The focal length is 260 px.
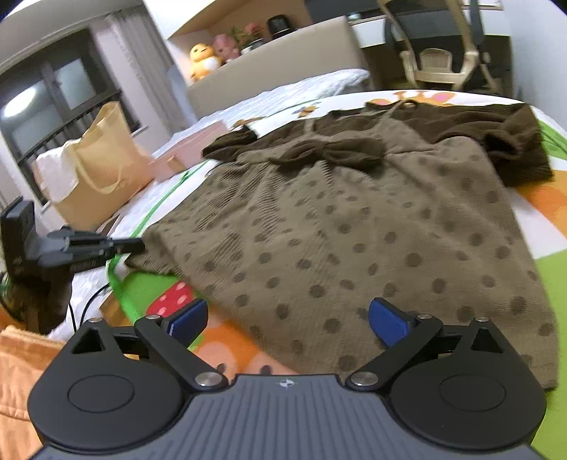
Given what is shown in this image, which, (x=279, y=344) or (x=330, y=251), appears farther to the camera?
(x=330, y=251)

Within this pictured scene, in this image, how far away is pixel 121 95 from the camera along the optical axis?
2.200 metres

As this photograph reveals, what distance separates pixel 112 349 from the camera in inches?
2.44

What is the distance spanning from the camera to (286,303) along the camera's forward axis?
152mm

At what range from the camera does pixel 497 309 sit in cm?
9.9

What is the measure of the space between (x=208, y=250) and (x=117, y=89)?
3208mm

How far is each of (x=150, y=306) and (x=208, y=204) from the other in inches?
5.98

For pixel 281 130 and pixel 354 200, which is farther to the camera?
pixel 281 130

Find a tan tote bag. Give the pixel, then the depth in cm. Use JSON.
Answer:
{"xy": [102, 166], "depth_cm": 59.7}

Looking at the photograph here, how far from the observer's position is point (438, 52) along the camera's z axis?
87.2cm

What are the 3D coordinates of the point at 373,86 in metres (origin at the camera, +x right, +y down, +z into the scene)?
(0.508, -0.938, 1.323)

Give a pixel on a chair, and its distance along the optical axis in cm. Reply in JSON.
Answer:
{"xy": [443, 60], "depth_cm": 86.7}

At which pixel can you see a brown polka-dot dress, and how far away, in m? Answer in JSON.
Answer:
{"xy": [354, 226], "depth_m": 0.187}

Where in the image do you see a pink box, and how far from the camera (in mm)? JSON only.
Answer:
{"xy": [188, 148], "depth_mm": 640}

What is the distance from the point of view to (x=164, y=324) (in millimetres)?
87

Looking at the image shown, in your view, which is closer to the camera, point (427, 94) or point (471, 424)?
point (471, 424)

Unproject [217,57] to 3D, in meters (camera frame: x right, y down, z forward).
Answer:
(-0.658, -1.738, 1.970)

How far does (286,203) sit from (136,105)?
10.226 feet

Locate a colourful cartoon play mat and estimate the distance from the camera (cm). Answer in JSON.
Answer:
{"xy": [226, 347], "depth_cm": 16.4}

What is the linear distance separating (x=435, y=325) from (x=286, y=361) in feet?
0.288

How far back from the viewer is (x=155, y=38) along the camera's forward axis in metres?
2.029

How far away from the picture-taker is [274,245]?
0.190m
